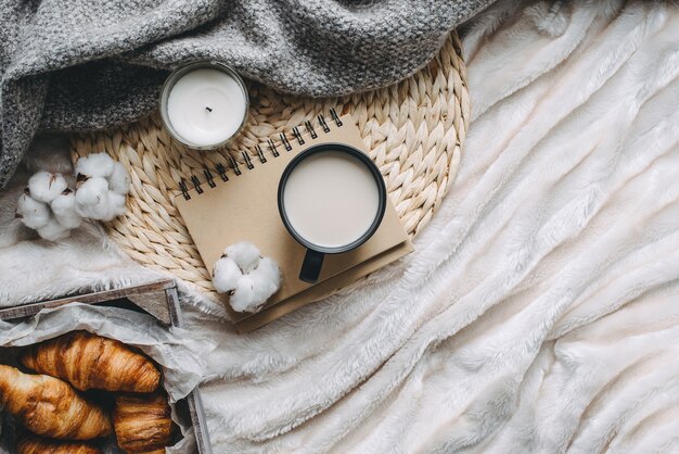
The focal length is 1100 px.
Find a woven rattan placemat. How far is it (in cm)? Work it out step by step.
Location: (381, 120)
Edge pixels: (107, 224), (469, 113)
Size in the image = √((469 − 107)² + (224 − 113)²) = 379 px
Real size ≈ 32.8 cm
Distance = focal length × real size / size in the image = 1100 × 32.8 / 379 = 95.2 cm
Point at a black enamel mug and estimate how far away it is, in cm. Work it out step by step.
Location: (330, 202)
Edge pixels: (309, 282), (346, 144)
Size in the image = √((346 − 309)² + (282 − 144)²) = 143 px
Real size ≈ 11.8 cm
Distance = focal length × real size / size in the image = 1100 × 11.8 / 143 = 90.8 cm
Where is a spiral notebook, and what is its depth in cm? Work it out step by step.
Location: (261, 225)
Edge pixels: (181, 181), (389, 262)
Size in the image = √((389 − 181)² + (262 − 181)²) = 223 px
Real size ≈ 19.1 cm
Distance = focal length × real size / size in the image = 1100 × 19.1 / 223 = 94.2 cm
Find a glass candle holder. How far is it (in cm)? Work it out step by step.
Location: (204, 104)
Edge pixels: (173, 136), (235, 72)
Size in the image = √((235 − 173)² + (136 − 72)²) = 89 px
Real size ≈ 7.5 cm
Distance = focal length × real size / size in the image = 1100 × 7.5 / 89 = 92.7 cm
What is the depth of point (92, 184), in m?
0.923
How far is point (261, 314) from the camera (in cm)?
95.9
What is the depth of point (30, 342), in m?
0.882
